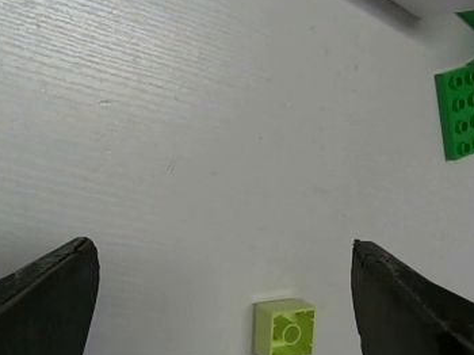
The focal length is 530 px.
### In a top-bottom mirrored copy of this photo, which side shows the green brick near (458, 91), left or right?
right

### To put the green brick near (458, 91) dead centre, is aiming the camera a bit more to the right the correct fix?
yes

